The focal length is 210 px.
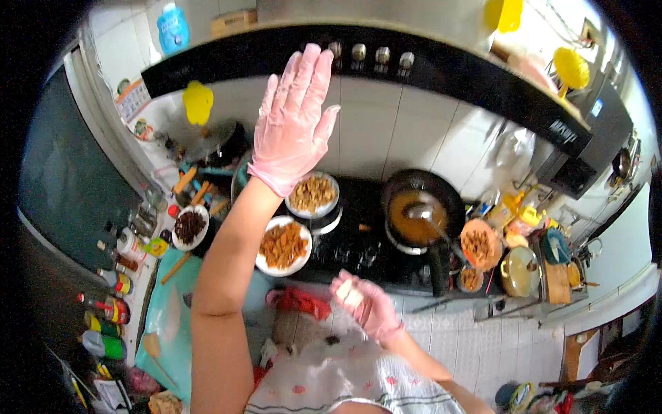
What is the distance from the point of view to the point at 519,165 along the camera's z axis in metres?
0.636

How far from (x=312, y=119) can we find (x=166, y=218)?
3.239 ft

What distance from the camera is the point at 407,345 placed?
13.66 inches

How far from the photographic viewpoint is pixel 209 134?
2.119 ft

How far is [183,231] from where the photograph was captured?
29.91 inches

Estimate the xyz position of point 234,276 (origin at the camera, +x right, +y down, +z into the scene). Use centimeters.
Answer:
(-14.2, 8.0, 24.4)

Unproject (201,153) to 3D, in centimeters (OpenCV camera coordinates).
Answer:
(-54.5, -23.6, 65.8)

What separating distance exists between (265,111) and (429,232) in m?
0.702

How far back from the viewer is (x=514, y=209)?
2.627 ft

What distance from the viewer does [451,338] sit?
1284mm

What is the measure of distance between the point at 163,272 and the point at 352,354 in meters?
0.907

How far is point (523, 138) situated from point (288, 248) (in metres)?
0.961

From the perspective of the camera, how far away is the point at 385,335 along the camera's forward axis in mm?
347

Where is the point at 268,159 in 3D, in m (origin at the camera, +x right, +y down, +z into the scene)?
(-0.086, -0.064, 0.229)

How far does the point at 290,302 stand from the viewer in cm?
110.3

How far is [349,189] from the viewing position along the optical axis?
34.04 inches
